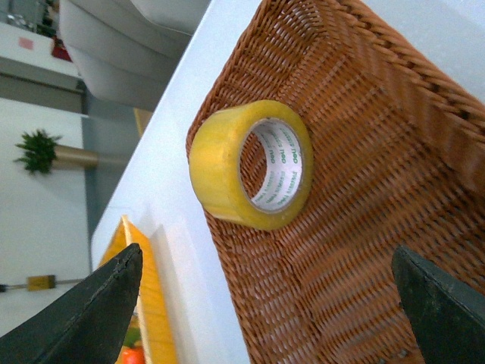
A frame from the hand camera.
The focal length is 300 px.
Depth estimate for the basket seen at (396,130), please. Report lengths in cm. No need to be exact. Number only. 24
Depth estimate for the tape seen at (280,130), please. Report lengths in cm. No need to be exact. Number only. 28
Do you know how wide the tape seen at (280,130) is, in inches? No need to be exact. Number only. 5
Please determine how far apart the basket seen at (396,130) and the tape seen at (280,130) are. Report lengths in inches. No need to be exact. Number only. 4
